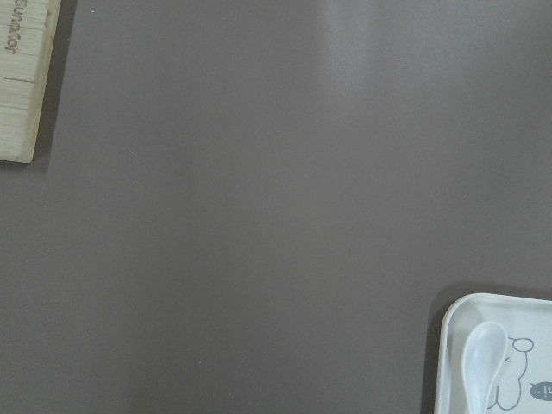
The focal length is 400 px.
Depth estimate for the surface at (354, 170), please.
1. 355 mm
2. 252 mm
1

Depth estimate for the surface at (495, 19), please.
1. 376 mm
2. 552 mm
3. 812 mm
1

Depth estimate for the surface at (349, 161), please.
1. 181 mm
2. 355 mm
2

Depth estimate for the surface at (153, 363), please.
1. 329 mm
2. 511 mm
1

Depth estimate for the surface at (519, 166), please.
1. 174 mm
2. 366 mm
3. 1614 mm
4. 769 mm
2

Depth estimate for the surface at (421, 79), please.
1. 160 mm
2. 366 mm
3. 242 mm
2

